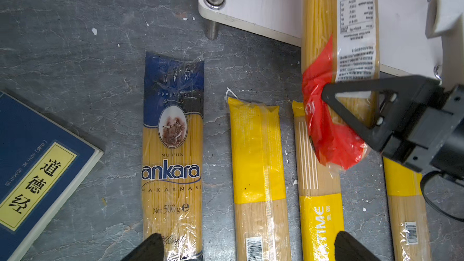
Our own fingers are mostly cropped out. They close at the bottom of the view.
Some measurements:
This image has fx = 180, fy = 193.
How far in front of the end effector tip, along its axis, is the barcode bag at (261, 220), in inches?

Looks like 4.9in.

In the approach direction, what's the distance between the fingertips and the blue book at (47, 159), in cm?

12.0cm or so.

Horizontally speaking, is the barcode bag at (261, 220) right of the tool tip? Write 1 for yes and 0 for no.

1

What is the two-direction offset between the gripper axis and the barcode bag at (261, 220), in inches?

Move the gripper 0.8in right and 4.9in down.

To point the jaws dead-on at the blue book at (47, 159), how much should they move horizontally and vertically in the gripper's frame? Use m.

It's 0.238m left and 0.020m down.

